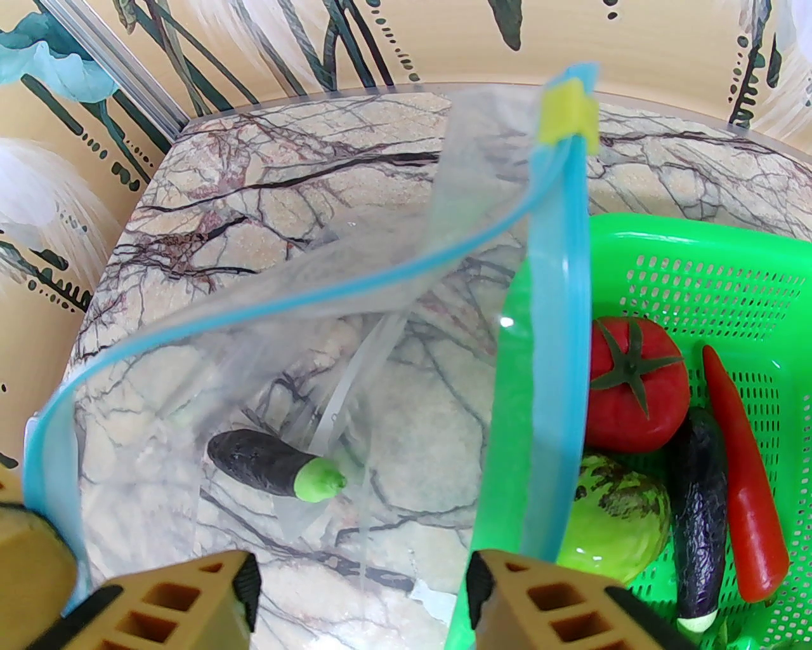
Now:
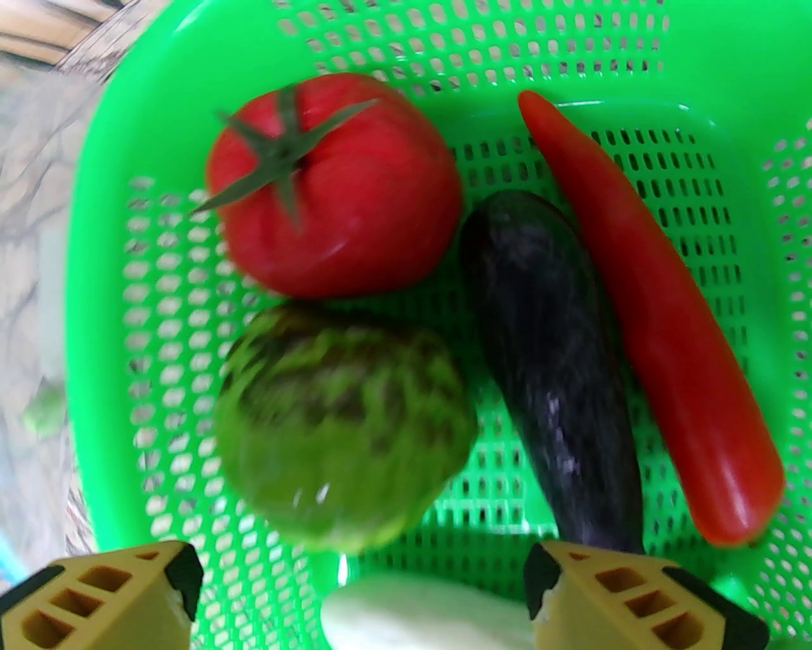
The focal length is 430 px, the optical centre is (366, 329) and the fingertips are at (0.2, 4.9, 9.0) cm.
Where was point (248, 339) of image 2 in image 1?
[591, 468]
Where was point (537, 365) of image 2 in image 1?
[702, 497]
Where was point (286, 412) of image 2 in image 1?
[632, 509]
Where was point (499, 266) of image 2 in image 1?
[698, 448]
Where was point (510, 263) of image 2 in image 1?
[703, 447]
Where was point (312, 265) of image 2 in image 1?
[639, 435]
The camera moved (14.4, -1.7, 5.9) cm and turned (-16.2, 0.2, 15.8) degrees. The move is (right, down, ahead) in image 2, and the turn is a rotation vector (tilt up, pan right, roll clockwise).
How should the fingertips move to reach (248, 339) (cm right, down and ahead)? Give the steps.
In image 1: (591, 468)
Lens distortion: too large to triangulate
Depth ≈ 11.8 cm
Right of the camera = (x − centre x) × depth / focal length = (248 − 366) × 11.8 / 430 = -3.2 cm
Down from the camera = (y − centre y) × depth / focal length = (339 − 329) × 11.8 / 430 = 0.3 cm
Offset = (right, down, depth) − fingertips = (-3.2, 0.3, 11.8) − (0.2, 4.9, 9.0) = (-3.4, -4.6, 2.8) cm
Would closing now pinch that exact spot? no
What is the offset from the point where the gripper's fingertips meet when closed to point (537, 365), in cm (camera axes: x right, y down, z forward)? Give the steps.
In image 1: (702, 497)
Lens distortion: too large to triangulate
Depth ≈ 10.6 cm
Right of the camera ≈ 4.5 cm
Down from the camera ≈ 1.0 cm
Offset = (right, down, depth) − fingertips = (4.5, 1.0, 10.6) − (0.2, 4.9, 9.0) = (4.3, -3.9, 1.6) cm
Would closing now pinch that exact spot? no
